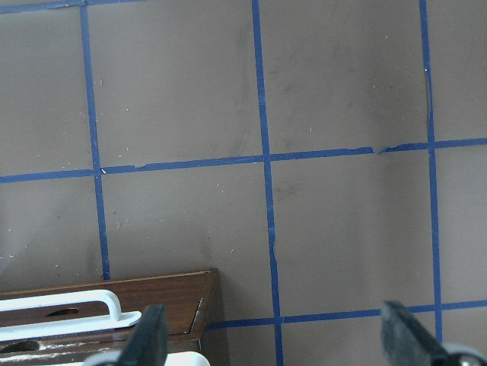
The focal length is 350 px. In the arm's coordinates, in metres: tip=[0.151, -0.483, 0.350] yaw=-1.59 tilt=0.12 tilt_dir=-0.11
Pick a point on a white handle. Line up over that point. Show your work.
White handle: at (117, 319)
Where the gripper would land: (253, 227)
Error right in the picture ≈ -0.152 m
Error up in the picture ≈ -0.085 m
Picture right, in the arm's axes = (cos(yaw), sin(yaw)) = (cos(-1.59), sin(-1.59)) = (-0.019, -1.000)
Picture up, in the arm's axes = (-sin(yaw), cos(yaw)) = (1.000, -0.019)
Move = error right × picture right + error up × picture up = -0.152 × (-0.019, -1.000) + (-0.085) × (1.000, -0.019) = (-0.082, 0.154) m
Goal = tip + move = (0.151, -0.483) + (-0.082, 0.154) = (0.069, -0.329) m
Length of the move = √((-0.082)² + 0.154²) = 0.174 m
Lined up to begin with (within 0.02 m)? 0.174 ≥ 0.02, so no
